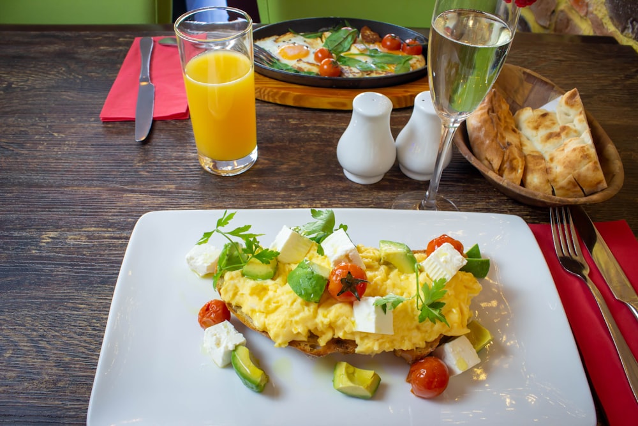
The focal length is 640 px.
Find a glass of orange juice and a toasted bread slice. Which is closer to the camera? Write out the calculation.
Glass of orange juice: pixel (219, 86), depth ≈ 50.5 cm
Toasted bread slice: pixel (332, 343), depth ≈ 41.0 cm
Compare the depths: 41.0 < 50.5
Closer: toasted bread slice
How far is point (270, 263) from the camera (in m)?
0.424
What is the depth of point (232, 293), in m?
0.420
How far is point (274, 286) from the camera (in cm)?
41.7
